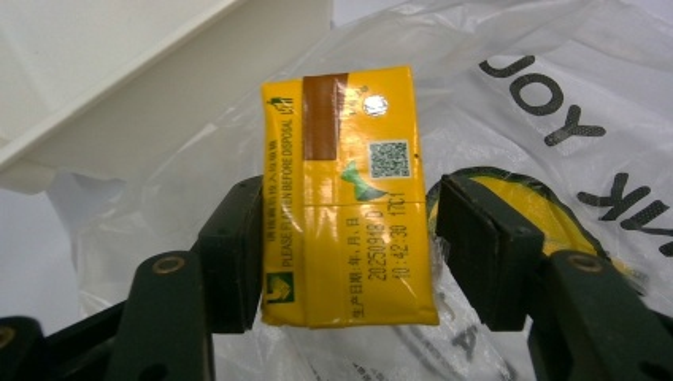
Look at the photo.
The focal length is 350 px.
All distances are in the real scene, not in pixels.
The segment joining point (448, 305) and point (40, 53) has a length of 30.3 cm.
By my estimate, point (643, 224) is 15.8 cm from the camera.
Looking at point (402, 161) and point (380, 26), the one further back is point (380, 26).
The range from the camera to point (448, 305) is 17.1 cm.
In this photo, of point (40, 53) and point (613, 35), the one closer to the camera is point (613, 35).
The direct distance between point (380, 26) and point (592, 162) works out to 13.2 cm.
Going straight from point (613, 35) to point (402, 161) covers 12.0 cm.
